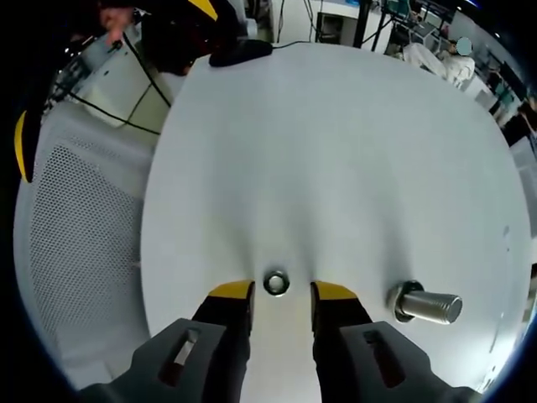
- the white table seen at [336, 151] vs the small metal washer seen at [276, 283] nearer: the small metal washer
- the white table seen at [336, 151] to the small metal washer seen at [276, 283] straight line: 12.3 cm
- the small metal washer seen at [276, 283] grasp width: 1.8 cm
